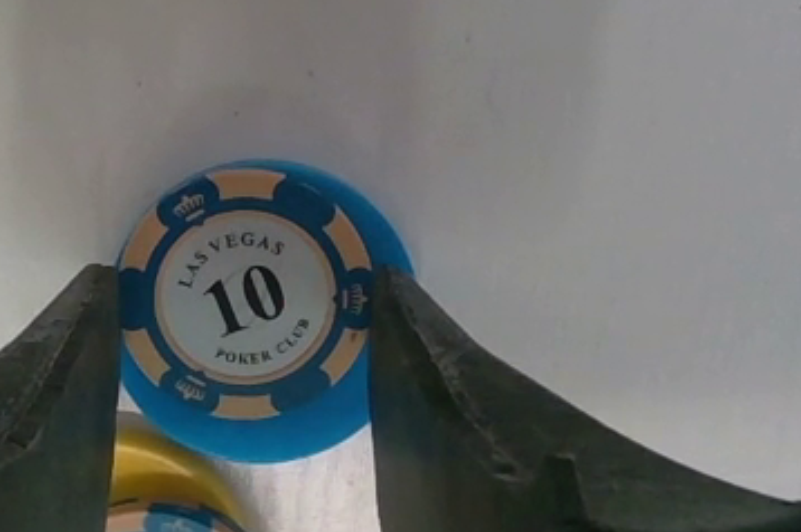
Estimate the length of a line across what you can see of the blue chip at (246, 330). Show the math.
Real size: about 4.7 cm
Endpoints: (212, 452), (294, 164)
Apparent size = sqrt((294 - 212)^2 + (452 - 164)^2) = 299 px
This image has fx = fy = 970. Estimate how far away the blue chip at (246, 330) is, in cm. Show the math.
Depth = focal length * real size / apparent size = 970 * 4.7 / 299 = 15.2 cm
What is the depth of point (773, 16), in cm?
15.3
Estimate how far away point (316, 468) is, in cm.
16.4
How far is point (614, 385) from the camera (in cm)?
16.3
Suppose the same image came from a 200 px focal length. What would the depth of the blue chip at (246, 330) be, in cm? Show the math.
Depth = focal length * real size / apparent size = 200 * 4.7 / 299 = 3.1 cm
